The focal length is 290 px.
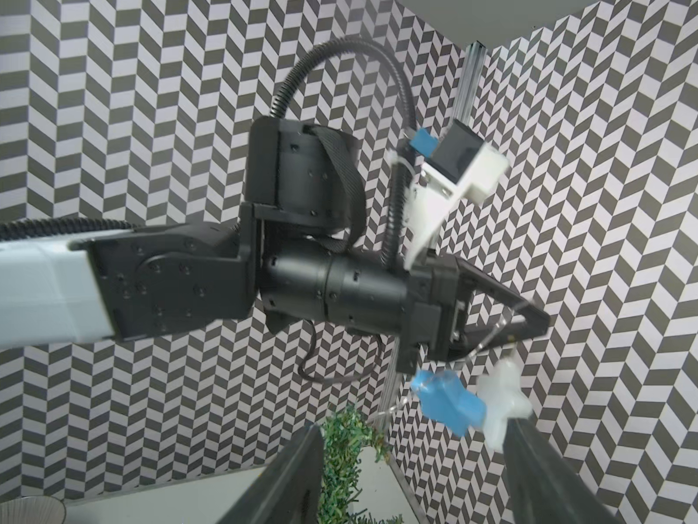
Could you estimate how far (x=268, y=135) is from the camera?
0.19 meters

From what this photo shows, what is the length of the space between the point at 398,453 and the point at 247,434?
0.39 metres

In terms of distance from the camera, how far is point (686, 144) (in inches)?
12.29

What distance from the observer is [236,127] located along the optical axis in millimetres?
572

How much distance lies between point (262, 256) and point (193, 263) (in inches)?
1.54

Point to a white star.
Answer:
(503, 398)

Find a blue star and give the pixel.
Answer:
(449, 403)

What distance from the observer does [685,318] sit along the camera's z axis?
0.953ft

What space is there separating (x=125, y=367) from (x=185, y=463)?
0.26 meters

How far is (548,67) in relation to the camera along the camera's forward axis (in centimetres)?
49.7

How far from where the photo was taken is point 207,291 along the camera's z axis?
189mm

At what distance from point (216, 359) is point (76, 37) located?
21.07 inches

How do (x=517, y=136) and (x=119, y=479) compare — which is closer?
(x=517, y=136)

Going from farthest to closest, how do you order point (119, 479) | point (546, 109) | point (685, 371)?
point (119, 479)
point (546, 109)
point (685, 371)

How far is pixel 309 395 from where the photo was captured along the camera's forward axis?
75.9 cm

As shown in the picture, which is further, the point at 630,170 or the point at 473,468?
the point at 473,468

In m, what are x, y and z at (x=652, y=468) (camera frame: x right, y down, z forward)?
(0.353, 0.224, 0.299)

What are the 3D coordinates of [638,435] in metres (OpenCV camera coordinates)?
(0.351, 0.196, 0.314)

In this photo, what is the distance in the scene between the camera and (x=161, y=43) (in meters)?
0.50
